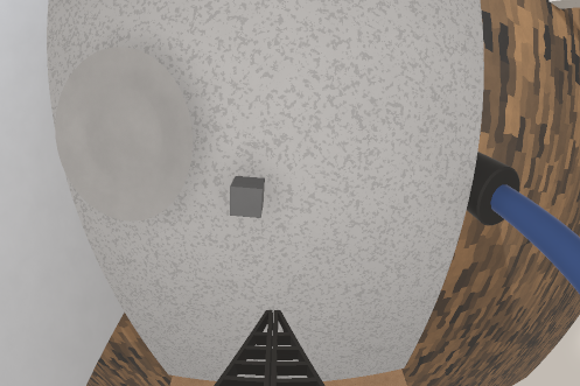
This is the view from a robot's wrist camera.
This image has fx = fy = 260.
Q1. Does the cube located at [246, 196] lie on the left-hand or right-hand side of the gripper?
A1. left

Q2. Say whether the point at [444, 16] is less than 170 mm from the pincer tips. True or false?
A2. false

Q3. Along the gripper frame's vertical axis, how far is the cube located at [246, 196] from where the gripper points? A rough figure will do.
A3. 12 mm up

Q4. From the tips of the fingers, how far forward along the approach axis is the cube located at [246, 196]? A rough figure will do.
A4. 135 mm

